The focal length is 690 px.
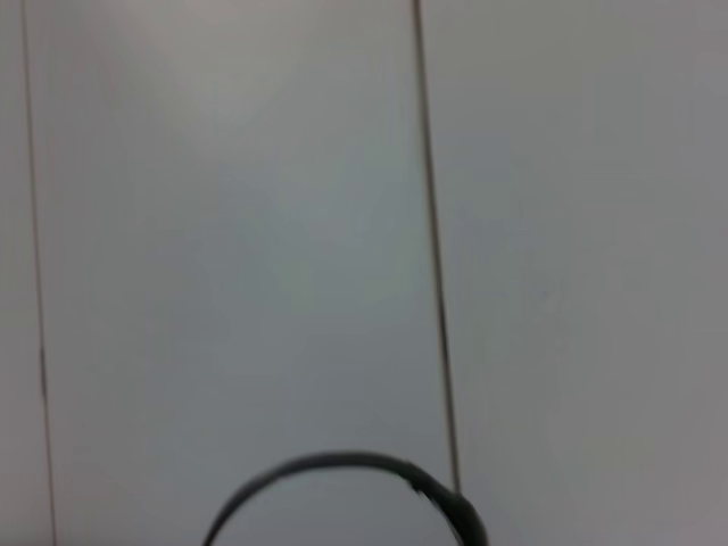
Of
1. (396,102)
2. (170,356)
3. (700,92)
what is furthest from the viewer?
(170,356)

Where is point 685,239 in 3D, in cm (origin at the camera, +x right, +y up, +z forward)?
(19.5, 2.2, 43.3)

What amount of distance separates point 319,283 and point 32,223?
294 millimetres

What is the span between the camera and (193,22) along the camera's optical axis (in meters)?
0.58

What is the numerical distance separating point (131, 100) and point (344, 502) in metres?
0.38

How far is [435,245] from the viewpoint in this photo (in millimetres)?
510

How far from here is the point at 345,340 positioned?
21.25 inches

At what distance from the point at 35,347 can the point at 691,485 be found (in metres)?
0.56

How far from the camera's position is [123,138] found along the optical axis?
60.7 centimetres

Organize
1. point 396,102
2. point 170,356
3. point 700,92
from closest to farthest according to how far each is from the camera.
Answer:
point 700,92, point 396,102, point 170,356

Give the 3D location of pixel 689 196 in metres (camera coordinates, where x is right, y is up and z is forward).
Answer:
(0.197, 0.049, 0.431)

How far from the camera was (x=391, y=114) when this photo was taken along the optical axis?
51.8cm

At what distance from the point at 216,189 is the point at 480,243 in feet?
0.75

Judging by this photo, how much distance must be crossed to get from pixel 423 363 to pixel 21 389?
0.40m

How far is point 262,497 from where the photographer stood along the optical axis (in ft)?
1.87

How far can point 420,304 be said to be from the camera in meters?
0.52

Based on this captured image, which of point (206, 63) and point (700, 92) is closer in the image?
point (700, 92)

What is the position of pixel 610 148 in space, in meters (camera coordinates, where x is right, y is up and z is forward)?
(0.156, 0.083, 0.453)

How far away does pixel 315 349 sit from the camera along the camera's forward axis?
1.801 ft

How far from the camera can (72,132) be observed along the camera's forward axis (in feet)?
2.05

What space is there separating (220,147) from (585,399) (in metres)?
0.35

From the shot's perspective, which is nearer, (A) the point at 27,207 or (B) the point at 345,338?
(B) the point at 345,338

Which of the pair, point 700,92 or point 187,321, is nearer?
point 700,92
